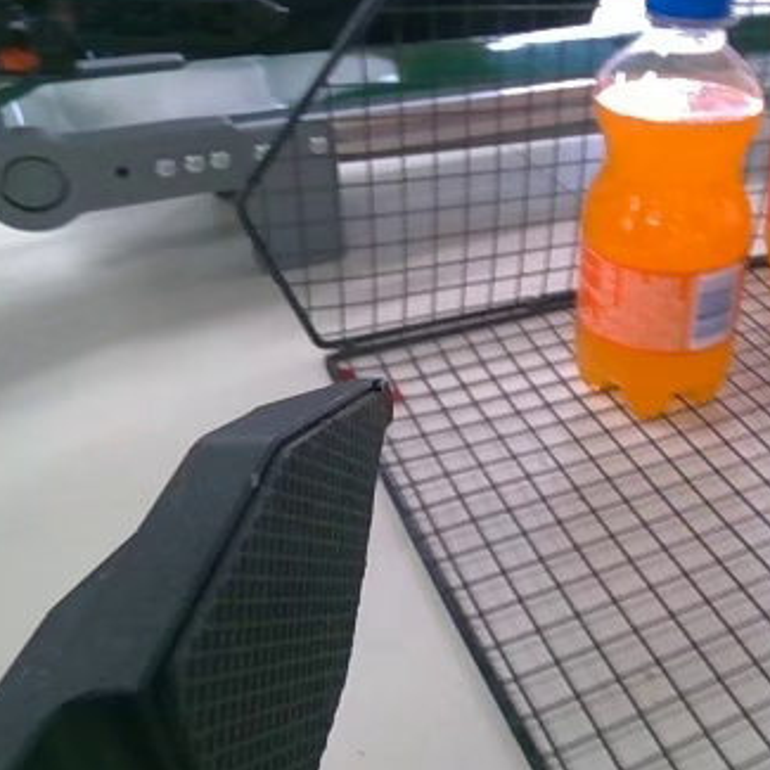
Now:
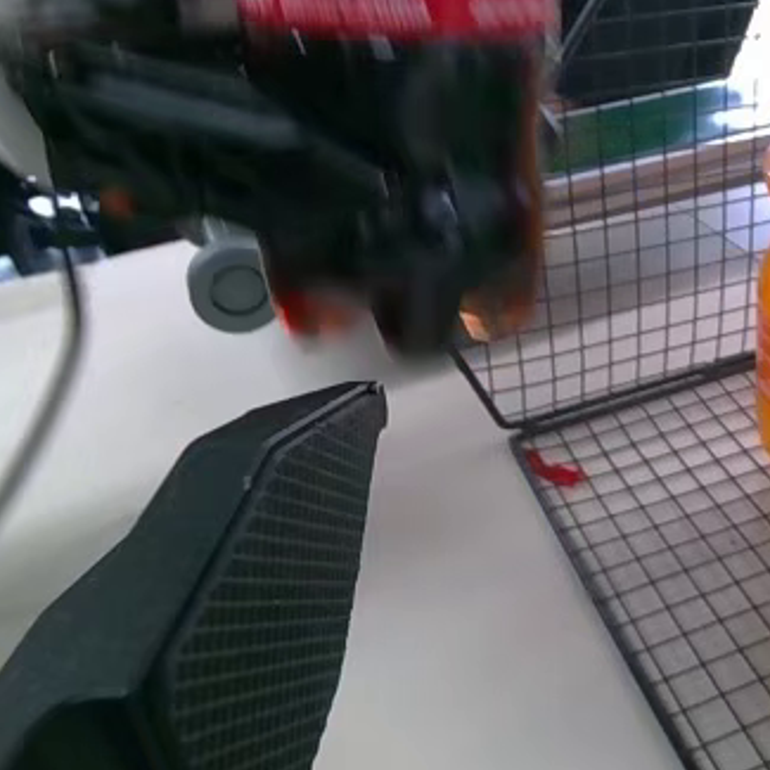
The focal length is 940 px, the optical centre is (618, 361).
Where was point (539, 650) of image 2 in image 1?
hidden
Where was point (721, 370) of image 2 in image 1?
[545, 305]
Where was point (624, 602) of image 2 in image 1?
[436, 525]
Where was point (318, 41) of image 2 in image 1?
moved
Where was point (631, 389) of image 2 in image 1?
[454, 317]
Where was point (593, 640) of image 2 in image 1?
[400, 555]
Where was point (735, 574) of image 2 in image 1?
[546, 495]
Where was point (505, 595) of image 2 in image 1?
hidden
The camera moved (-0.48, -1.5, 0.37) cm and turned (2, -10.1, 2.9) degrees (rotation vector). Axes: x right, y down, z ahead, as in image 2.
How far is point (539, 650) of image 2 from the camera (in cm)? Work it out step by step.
Match in image 1: hidden, so can't triangulate
Depth ≈ 30.4 cm
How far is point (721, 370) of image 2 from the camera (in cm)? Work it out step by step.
Match in image 1: (545, 305)
Lens distortion: small
Corrected for the turn = (545, 305) rotated by (-2, 10.1, -2.9) degrees = (709, 337)
Shift in y = 337 - 370 = -33 px
Pixels from centre = 337 - 361 = -24 px
Depth = (focal length × move down - pixels from centre × move ahead) / shift = (940 × (-1.5) - (-24) × 0.37) / (-33) = (-1410 - (-8.88)) / (-33) = -1401.12 / (-33) = 42.5 cm
